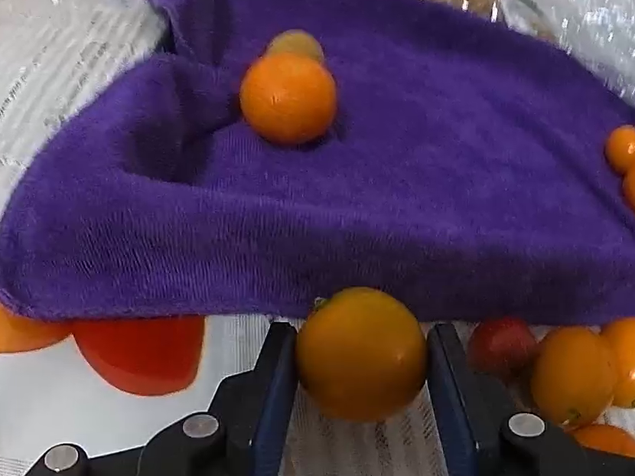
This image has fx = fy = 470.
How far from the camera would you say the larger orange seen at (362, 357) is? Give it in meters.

I'd say 0.104 meters.

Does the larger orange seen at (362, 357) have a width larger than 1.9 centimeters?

Yes

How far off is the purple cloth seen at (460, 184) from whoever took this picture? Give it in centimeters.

21.0 centimeters, roughly.

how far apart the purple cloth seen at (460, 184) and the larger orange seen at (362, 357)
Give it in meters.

Close to 0.124 meters.

